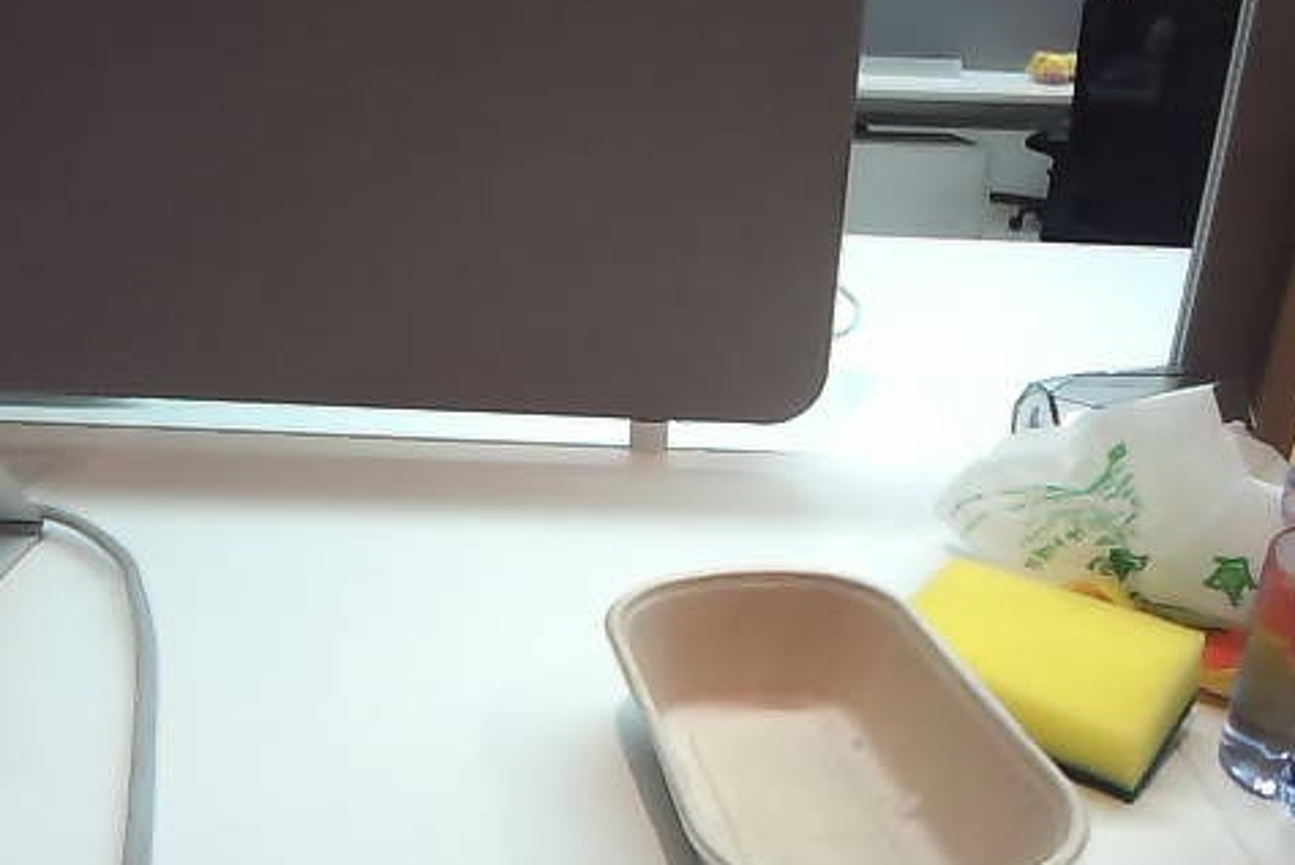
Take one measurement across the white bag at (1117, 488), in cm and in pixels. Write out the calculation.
Real size: about 7.6 cm
Edges: (1090, 578), (1145, 400)
Size in pixels = sqrt((1145 - 1090)^2 + (578 - 400)^2) = 186 px
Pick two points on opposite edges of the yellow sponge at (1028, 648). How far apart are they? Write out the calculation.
Real size: about 10.1 cm
Edges: (918, 593), (1177, 722)
Size in pixels = sqrt((1177 - 918)^2 + (722 - 593)^2) = 289 px
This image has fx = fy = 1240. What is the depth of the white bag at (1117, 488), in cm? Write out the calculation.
Depth = focal length * real size / size in pixels = 1240 * 7.6 / 186 = 50.7 cm
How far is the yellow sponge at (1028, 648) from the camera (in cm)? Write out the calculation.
Depth = focal length * real size / size in pixels = 1240 * 10.1 / 289 = 43.3 cm
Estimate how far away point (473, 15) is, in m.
0.616
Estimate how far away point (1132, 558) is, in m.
0.501
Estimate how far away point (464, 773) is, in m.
0.421
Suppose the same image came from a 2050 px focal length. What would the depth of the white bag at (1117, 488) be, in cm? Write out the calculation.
Depth = focal length * real size / size in pixels = 2050 * 7.6 / 186 = 83.8 cm
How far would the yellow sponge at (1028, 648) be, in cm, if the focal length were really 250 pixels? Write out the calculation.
Depth = focal length * real size / size in pixels = 250 * 10.1 / 289 = 8.7 cm
